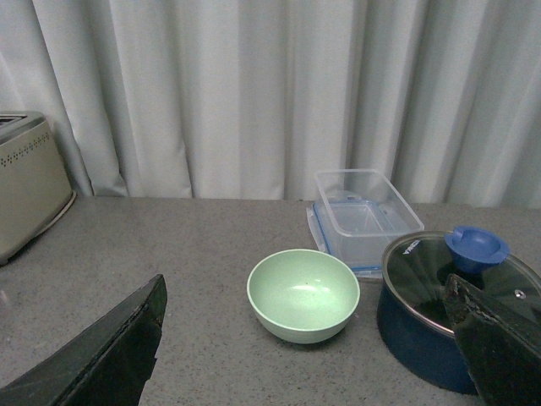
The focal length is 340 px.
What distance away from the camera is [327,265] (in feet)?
1.481

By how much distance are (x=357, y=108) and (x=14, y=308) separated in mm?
639

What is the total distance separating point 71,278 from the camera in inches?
19.87

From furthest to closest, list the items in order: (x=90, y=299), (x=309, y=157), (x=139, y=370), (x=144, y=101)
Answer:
(x=309, y=157) → (x=144, y=101) → (x=90, y=299) → (x=139, y=370)

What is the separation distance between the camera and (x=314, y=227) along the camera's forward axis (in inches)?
23.48

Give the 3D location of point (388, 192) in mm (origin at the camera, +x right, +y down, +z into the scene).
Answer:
(214, -27, 615)

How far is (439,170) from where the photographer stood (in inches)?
26.17

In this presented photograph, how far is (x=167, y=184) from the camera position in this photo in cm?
68.7

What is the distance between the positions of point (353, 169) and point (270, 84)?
0.770 feet

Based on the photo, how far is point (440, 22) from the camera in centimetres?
55.5

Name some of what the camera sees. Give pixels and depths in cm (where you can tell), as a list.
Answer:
- glass lid (418, 277)
- clear plastic container (365, 210)
- green bowl (304, 296): 45.3 cm

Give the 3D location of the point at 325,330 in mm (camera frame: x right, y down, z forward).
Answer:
(58, 130, 354)

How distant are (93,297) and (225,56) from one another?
1.391 feet

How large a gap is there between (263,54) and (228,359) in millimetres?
465

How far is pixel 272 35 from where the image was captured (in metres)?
0.547

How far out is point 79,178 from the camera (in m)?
0.687

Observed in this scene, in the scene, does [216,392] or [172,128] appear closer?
[216,392]

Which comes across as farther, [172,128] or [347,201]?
[347,201]
